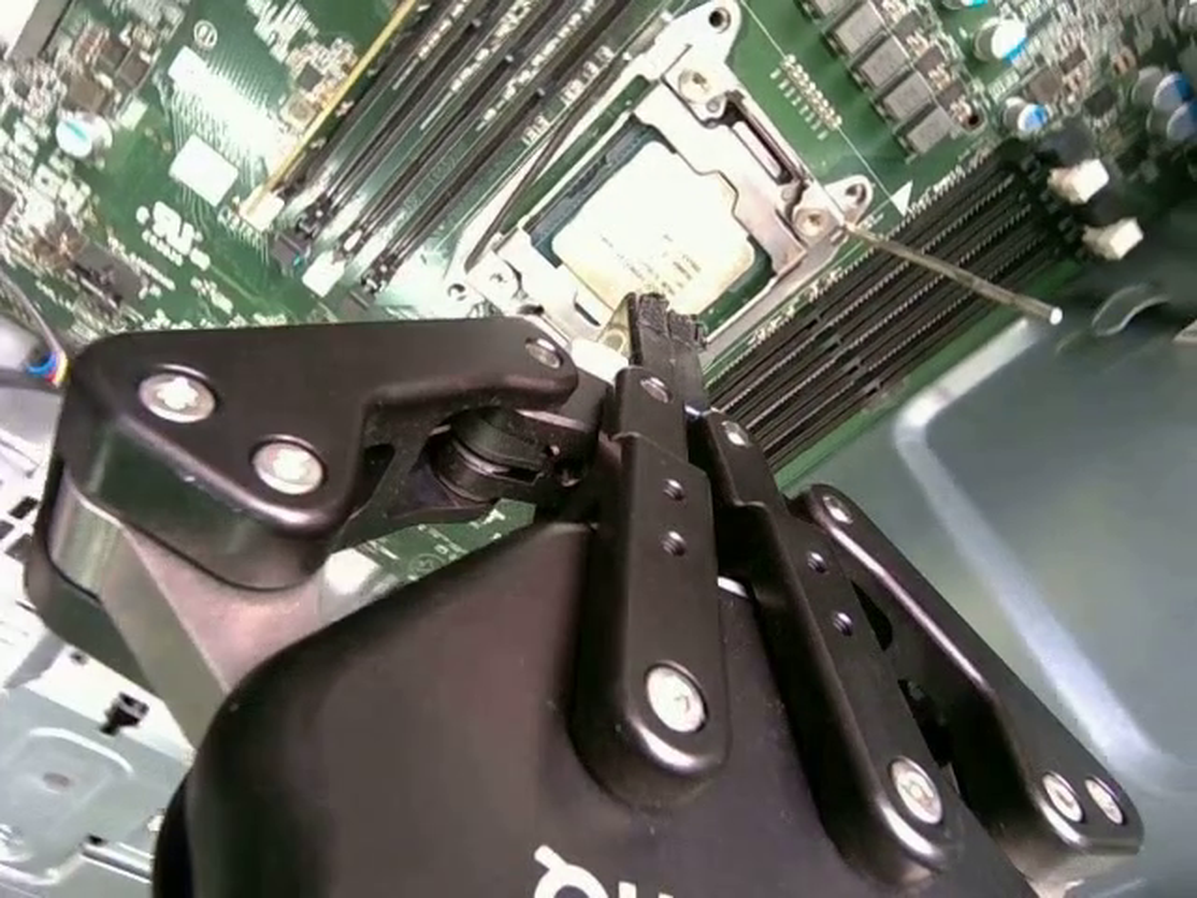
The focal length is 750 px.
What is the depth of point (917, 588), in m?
0.115
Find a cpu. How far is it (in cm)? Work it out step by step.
Pixel: (659, 234)
Opposite edges: (602, 301), (724, 187)
Span in pixels = √((724 − 602)² + (301 − 187)²) = 167 px
Actual span ≈ 4.2 cm
Depth = focal length × actual span ÷ span in pixels = 750 × 4.2 ÷ 167 = 18.9 cm
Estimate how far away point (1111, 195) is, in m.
0.178
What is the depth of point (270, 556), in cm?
6.9
